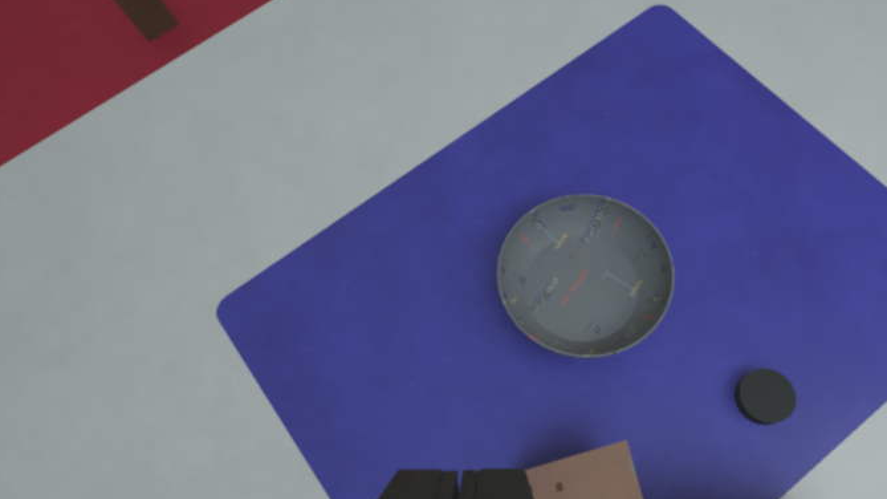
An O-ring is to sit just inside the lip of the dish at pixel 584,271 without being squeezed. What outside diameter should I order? 5.1 inches.
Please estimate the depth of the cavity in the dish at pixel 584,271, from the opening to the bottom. 1.3 inches.
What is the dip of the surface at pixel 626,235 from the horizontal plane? 49°.
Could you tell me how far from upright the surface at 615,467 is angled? 35°.
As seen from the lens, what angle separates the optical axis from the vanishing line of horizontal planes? 64°.
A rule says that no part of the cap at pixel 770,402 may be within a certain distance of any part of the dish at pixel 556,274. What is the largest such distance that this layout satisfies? 2.9 inches.
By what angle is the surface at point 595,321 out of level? 0°.
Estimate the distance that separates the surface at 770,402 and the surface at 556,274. 7.2 inches.
